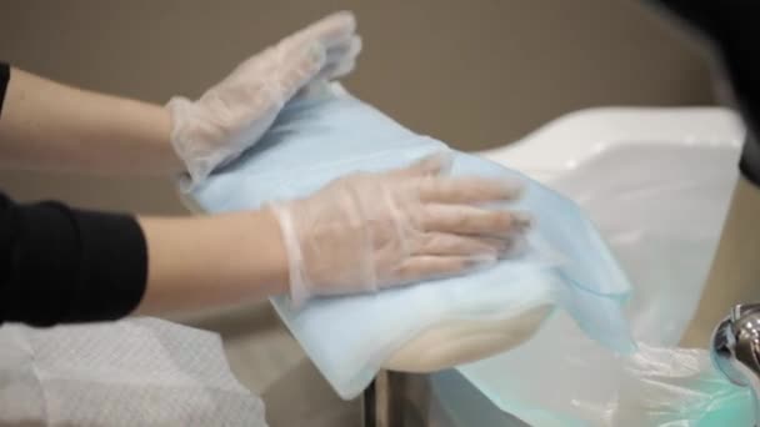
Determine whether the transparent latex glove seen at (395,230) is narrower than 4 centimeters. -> no
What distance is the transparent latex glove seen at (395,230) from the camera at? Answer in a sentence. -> The depth is 112 centimeters.
